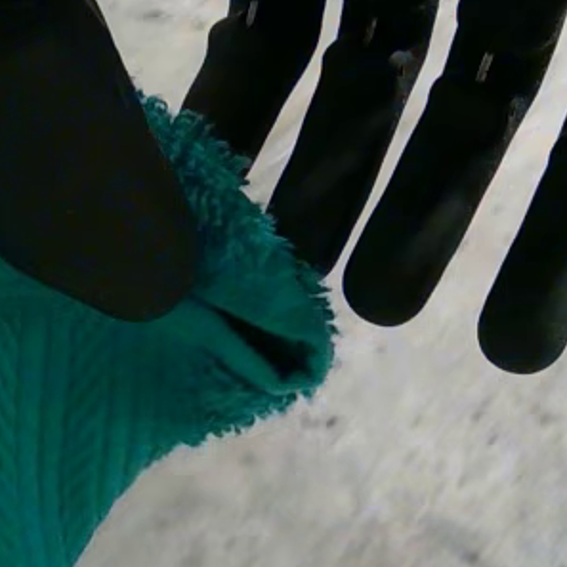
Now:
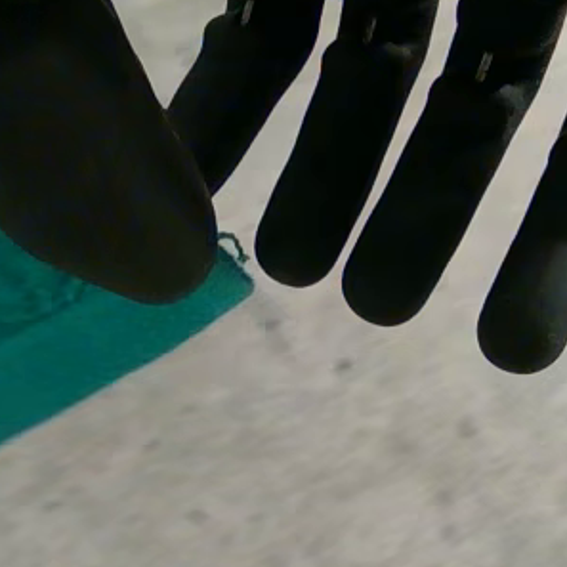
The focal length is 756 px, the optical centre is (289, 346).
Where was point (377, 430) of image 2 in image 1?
out of view
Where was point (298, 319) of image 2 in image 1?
[495, 547]
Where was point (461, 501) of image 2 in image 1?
out of view
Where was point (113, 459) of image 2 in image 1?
out of view
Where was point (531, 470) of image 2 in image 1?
out of view
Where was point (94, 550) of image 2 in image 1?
out of view
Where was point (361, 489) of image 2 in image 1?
out of view
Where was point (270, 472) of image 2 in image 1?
out of view
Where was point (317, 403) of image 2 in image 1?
out of view
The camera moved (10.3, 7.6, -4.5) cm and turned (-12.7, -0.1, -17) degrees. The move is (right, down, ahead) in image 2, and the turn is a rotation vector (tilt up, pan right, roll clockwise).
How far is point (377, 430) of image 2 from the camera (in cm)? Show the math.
Match in image 1: out of view, so can't triangulate
Depth by eye ≈ 56.4 cm
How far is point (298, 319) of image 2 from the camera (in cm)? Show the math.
Match in image 1: (495, 547)
Lens distortion: small
Corrected for the turn = (495, 547) rotated by (12.7, 0.1, 17) degrees = (447, 426)
Shift in x = 447 - 298 = 149 px
Pixels from centre = 447 - 289 = 158 px
Depth = (focal length · move right - pixels from centre · move ahead) / shift = (756 · 10.3 - 158 · (-4.5)) / 149 = (7786.8 - (-711)) / 149 = 8497.8 / 149 = 57.0 cm
